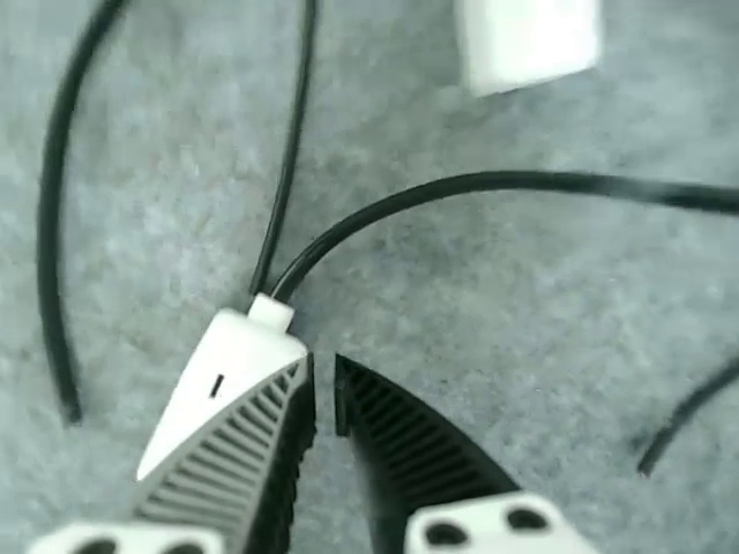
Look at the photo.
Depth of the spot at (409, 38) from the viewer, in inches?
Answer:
5.9 inches
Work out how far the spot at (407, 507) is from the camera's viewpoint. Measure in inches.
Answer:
3.2 inches
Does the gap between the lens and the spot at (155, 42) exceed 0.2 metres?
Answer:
No
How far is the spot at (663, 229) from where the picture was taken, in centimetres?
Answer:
16.8 centimetres
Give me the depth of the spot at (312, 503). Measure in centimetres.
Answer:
16.2 centimetres
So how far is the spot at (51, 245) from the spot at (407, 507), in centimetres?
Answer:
12.0 centimetres
